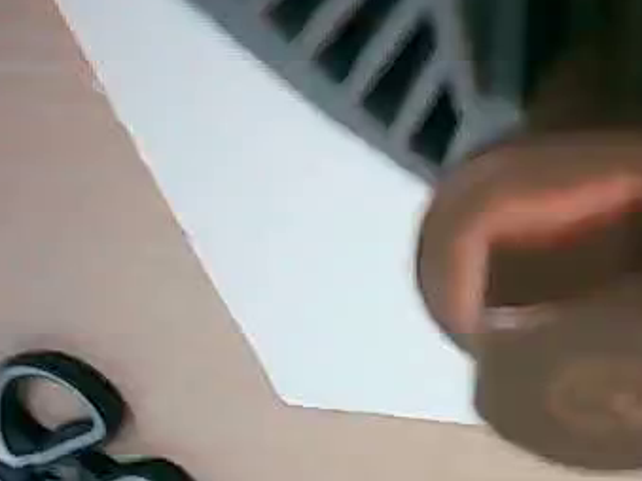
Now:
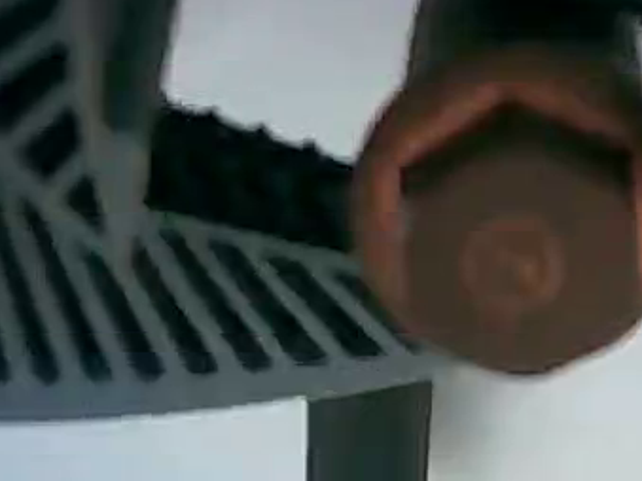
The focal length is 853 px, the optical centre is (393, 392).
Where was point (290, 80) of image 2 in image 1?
out of view
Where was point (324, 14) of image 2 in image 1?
out of view
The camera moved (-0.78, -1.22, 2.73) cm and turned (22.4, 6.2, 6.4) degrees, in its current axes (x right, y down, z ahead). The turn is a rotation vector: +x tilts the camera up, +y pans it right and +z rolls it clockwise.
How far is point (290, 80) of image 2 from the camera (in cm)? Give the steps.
Match in image 1: out of view, so can't triangulate
Depth by eye ≈ 23.0 cm
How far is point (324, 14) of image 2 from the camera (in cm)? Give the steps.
Match in image 1: out of view, so can't triangulate
Depth by eye ≈ 21.7 cm
